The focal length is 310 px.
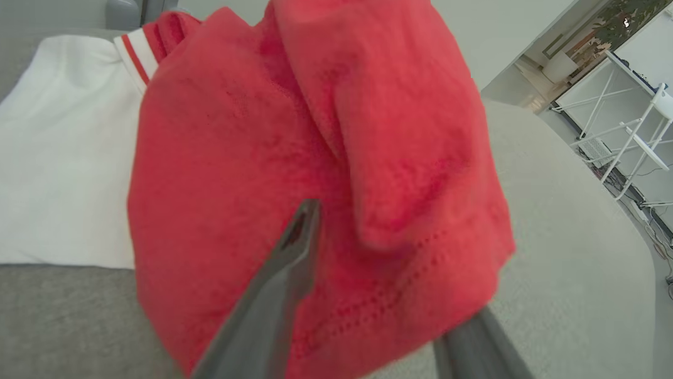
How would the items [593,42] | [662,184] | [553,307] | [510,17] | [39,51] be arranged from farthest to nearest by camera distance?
[593,42] > [662,184] > [510,17] > [553,307] > [39,51]

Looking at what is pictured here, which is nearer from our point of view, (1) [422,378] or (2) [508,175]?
(1) [422,378]

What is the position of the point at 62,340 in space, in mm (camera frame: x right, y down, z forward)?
(-95, 52, 107)

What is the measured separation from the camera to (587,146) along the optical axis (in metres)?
2.81

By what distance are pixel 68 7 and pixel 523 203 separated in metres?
0.61

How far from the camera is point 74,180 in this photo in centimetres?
13.3

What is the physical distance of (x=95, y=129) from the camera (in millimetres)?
148

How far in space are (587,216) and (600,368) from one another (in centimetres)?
28.0

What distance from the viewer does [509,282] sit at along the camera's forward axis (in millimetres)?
230

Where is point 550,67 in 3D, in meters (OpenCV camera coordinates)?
(2.723, -1.547, 3.708)

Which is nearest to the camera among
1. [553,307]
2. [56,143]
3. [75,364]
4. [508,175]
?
[75,364]

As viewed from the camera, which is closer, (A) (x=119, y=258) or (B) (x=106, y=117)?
(A) (x=119, y=258)

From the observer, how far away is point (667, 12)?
2439 millimetres

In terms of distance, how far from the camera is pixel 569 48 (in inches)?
139.14

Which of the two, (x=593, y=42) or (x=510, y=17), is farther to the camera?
(x=593, y=42)

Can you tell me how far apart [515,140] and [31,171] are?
1.713ft

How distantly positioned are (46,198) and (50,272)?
0.101ft

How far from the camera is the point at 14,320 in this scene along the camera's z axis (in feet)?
0.35

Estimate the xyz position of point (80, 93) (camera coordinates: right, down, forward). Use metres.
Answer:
(-0.128, -0.048, 0.154)

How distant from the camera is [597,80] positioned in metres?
2.92

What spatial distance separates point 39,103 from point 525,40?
1095 mm

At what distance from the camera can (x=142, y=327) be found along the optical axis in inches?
4.58

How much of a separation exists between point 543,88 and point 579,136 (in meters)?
0.84
